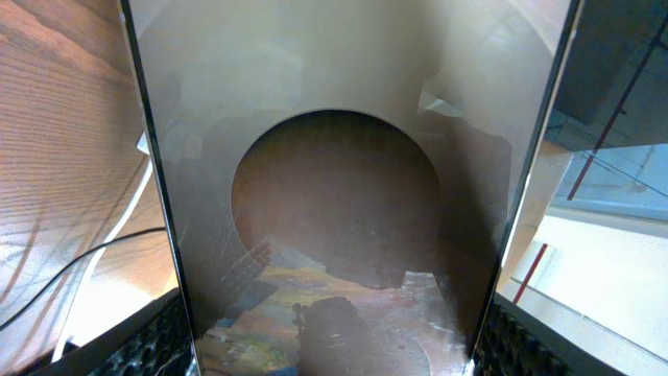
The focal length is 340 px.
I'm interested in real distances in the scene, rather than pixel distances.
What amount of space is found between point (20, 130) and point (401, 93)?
0.318 metres

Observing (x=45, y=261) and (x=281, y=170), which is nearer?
(x=281, y=170)

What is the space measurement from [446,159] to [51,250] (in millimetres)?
442

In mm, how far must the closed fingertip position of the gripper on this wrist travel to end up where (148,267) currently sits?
705

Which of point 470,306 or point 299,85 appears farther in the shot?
point 470,306

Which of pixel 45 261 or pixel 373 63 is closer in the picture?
pixel 373 63

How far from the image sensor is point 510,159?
0.069 metres

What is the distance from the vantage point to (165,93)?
6.5cm

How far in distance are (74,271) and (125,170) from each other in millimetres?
139

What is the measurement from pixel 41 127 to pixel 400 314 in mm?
326

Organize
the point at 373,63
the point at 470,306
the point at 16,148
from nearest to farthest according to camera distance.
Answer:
the point at 373,63 < the point at 470,306 < the point at 16,148

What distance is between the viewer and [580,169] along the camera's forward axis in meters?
2.633

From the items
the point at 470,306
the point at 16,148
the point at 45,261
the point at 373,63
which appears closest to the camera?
the point at 373,63

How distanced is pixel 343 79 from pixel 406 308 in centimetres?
5.7

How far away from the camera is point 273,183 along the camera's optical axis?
0.238ft

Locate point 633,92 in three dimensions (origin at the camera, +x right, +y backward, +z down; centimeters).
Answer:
(57.1, -64.6, -18.5)

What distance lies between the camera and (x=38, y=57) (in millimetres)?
241

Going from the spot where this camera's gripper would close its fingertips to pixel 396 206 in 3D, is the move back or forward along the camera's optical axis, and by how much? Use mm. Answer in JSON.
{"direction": "back", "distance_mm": 21}

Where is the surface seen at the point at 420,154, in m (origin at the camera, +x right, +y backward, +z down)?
(0.017, -0.069, -0.007)

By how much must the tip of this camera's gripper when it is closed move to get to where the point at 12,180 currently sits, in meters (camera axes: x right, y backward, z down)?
(-0.260, -0.175, -0.040)

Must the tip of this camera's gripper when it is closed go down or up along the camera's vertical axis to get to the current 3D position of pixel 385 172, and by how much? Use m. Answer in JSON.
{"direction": "up", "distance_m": 0.037}

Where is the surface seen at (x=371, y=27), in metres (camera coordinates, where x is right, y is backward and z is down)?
(0.006, -0.060, -0.029)

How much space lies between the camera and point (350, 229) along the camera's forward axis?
77 millimetres

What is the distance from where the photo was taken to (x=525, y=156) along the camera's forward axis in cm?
6.9

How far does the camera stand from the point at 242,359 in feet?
0.307

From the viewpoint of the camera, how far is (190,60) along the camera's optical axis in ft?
0.206

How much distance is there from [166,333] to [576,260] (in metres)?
2.858
